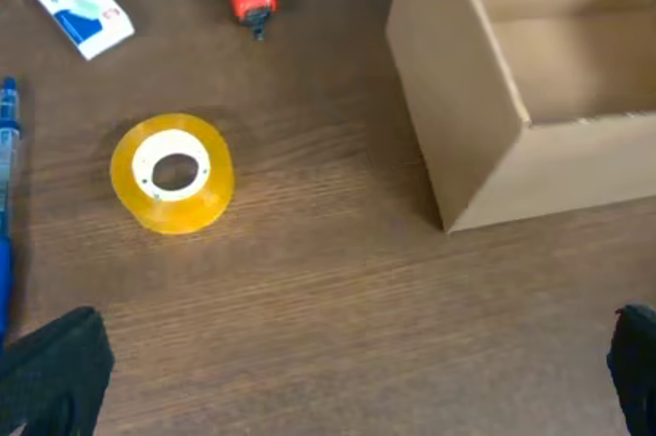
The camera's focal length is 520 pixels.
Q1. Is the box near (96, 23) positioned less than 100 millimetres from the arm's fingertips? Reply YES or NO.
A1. NO.

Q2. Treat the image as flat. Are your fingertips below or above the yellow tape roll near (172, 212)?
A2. Below.

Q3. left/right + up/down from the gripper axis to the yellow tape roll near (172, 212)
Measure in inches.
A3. 3.4 inches left, 2.1 inches down.

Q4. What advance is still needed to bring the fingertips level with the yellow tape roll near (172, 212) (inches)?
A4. Roughly 4.9 inches.

